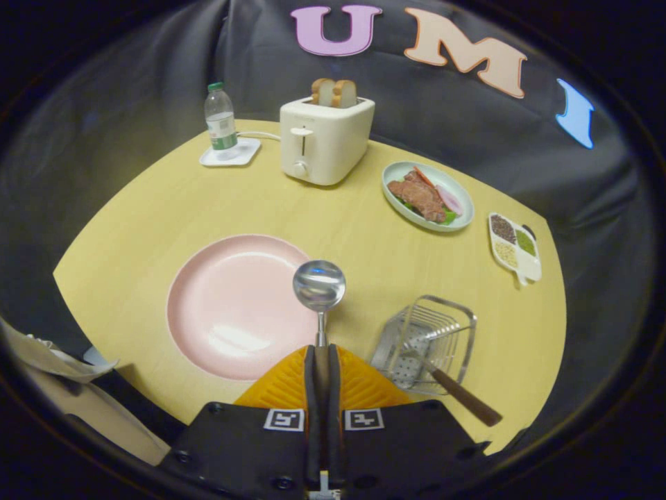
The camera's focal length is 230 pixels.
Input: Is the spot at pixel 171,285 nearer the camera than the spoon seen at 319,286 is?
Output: No.
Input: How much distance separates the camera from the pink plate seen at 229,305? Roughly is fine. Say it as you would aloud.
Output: Two hundred sixty millimetres.
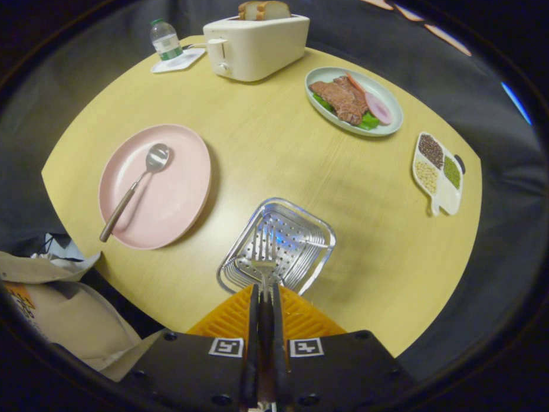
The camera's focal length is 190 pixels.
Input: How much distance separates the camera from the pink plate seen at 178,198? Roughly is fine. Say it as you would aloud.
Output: Two hundred sixty millimetres.
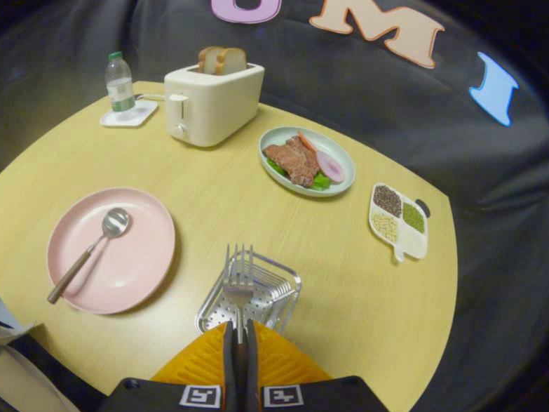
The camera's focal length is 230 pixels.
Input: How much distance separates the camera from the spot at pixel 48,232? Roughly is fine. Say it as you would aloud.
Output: Two hundred forty-nine millimetres.
